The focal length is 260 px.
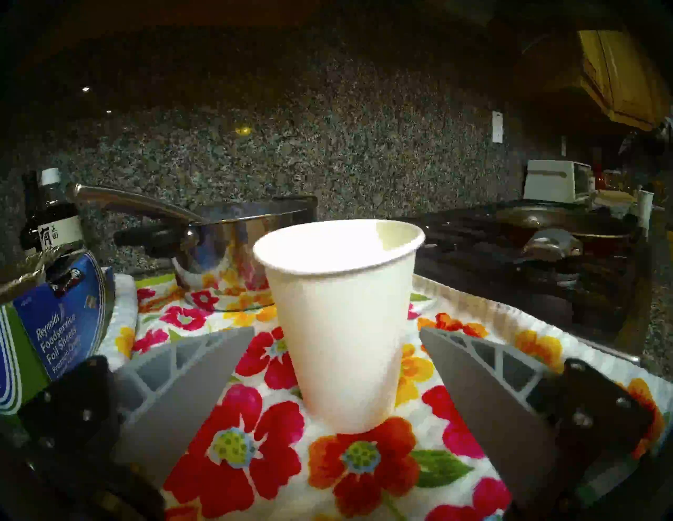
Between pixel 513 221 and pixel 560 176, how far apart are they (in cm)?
90.4

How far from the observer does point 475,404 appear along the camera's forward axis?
72mm

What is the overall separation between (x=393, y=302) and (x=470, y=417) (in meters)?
0.05

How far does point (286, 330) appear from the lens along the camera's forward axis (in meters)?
0.12

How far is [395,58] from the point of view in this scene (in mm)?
583

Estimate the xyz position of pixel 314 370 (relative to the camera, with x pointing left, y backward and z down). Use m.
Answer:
(0.010, -0.119, 0.052)

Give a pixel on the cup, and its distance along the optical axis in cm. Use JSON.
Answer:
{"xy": [342, 320], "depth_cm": 10.1}

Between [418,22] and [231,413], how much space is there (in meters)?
0.92

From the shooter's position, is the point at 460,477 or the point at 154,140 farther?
the point at 154,140

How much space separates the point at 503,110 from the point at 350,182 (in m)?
0.74

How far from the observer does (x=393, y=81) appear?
1.963 feet

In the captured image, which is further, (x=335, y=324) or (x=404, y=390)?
(x=404, y=390)

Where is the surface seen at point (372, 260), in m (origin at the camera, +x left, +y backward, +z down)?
(-0.014, -0.092, 0.000)

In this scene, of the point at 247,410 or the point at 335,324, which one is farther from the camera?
the point at 247,410

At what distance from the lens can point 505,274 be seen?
28.4 centimetres

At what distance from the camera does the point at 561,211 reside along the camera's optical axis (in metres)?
0.40

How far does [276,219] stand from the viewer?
26.0 cm

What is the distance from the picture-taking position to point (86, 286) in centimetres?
19.2
